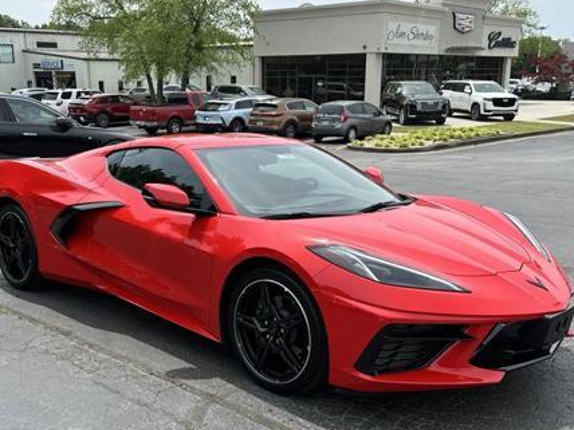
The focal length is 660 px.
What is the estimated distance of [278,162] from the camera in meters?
4.48

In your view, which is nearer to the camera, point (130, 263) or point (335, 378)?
point (335, 378)

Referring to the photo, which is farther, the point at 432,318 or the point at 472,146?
the point at 472,146

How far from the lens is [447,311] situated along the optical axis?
3.08 m

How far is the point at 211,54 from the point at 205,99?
9144mm

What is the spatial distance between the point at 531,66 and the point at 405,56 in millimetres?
37280

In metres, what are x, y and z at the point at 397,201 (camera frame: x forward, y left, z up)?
(4.42, -0.73, 0.09)

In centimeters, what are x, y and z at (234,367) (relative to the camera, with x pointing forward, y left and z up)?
(388, 32, -91)

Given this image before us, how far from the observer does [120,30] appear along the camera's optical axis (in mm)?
36826

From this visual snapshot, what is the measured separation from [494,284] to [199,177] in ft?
6.07

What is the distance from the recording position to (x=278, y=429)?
3.17 meters

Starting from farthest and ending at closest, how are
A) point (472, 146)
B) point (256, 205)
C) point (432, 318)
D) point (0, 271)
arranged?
point (472, 146)
point (0, 271)
point (256, 205)
point (432, 318)

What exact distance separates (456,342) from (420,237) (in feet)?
2.35

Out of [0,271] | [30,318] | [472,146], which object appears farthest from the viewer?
[472,146]

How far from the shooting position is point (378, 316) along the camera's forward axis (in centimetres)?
305

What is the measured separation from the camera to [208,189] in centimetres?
399

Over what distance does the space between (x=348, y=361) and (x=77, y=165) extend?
291 cm

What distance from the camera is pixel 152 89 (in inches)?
1518

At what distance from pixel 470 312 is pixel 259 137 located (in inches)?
91.1

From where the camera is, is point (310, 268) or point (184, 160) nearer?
point (310, 268)

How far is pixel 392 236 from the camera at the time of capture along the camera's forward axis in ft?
11.8

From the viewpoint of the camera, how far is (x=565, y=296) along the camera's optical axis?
349 centimetres

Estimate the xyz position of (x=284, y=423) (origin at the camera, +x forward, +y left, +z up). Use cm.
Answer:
(322, 1, -103)
